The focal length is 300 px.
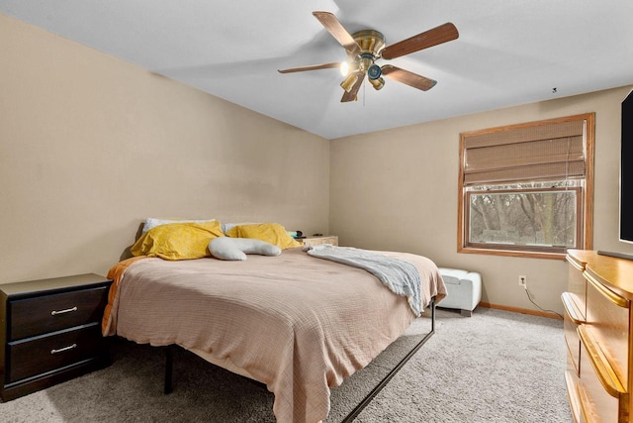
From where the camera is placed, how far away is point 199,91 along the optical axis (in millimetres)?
3389

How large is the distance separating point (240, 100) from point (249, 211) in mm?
1379

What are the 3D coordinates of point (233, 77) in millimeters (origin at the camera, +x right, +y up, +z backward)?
(-834, 1348, -3051)

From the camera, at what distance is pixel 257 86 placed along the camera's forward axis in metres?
3.25

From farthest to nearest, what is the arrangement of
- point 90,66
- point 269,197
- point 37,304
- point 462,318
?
point 269,197, point 462,318, point 90,66, point 37,304

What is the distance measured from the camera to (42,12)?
2.12 m

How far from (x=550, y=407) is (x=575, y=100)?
316 cm

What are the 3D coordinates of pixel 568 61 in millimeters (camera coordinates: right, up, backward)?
(2184, 1296, -2621)

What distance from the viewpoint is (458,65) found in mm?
2734

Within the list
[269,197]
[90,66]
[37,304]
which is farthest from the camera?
[269,197]

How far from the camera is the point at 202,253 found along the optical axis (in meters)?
2.71

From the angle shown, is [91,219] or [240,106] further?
[240,106]

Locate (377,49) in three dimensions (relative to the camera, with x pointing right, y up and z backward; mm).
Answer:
(467, 1245, -2318)

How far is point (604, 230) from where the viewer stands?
3133 millimetres

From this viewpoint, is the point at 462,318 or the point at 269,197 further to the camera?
the point at 269,197

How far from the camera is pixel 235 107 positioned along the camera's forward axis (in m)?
3.78

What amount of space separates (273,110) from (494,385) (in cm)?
361

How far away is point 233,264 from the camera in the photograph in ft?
7.73

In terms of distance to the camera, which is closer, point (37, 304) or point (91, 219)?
point (37, 304)

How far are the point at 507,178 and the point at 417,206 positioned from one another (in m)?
1.15

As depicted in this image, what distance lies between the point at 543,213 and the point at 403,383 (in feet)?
9.53

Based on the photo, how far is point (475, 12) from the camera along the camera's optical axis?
6.61 ft

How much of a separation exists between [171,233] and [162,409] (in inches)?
54.3
